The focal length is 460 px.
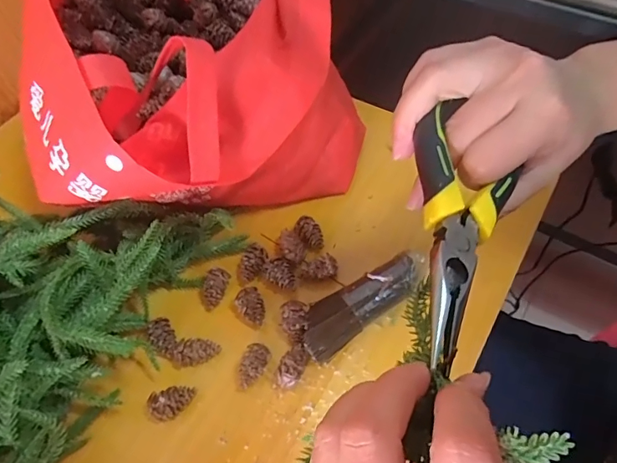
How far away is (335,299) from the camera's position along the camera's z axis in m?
0.390

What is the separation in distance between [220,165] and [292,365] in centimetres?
16.4

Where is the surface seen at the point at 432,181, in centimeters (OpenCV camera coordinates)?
(5.8, -2.3, 21.7)

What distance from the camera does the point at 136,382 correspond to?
384 mm

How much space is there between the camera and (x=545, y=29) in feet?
1.939

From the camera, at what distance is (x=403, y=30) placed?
81.8 cm

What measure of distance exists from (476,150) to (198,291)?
0.288 metres

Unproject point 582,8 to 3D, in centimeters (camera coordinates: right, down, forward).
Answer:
(32.6, -26.5, 55.3)

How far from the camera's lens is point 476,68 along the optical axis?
22.7 cm

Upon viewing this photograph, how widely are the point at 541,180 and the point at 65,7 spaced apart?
1.537 ft

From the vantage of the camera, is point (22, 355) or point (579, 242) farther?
point (579, 242)

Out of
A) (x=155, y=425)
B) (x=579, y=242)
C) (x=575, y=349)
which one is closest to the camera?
(x=155, y=425)

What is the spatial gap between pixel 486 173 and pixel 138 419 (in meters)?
0.319

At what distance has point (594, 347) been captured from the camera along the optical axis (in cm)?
45.8

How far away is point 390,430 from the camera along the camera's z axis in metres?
0.138

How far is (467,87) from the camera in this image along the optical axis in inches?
8.96

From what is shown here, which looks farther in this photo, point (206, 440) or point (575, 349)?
point (575, 349)

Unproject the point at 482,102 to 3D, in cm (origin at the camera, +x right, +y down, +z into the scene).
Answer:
(8.4, -6.2, 22.3)

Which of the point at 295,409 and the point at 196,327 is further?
the point at 196,327

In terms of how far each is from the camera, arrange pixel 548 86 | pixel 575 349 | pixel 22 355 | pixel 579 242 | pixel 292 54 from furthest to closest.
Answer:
1. pixel 579 242
2. pixel 575 349
3. pixel 292 54
4. pixel 22 355
5. pixel 548 86

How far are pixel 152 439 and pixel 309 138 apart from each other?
282 mm

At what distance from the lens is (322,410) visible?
364mm

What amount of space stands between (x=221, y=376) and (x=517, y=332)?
0.289 meters
